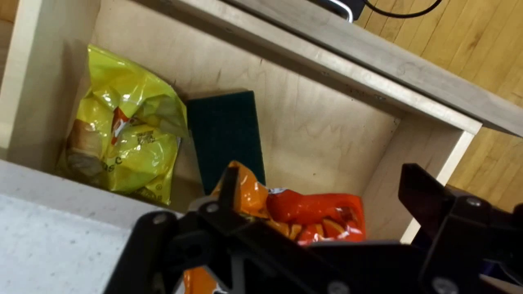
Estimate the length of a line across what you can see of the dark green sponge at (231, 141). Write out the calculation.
Real span ≈ 6.8 cm
Opposite edges: (194, 147), (259, 137)
Apparent span = sqrt((259 - 194)^2 + (147 - 137)^2) = 66 px
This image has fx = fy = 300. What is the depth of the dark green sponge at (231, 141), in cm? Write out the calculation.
Distance = focal length * real span / apparent span = 300 * 6.8 / 66 = 30.9 cm
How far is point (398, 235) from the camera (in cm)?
29.2
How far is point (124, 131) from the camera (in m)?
0.29
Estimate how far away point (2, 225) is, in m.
0.17
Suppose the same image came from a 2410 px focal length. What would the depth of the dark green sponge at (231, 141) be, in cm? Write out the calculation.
Distance = focal length * real span / apparent span = 2410 * 6.8 / 66 = 248.3 cm
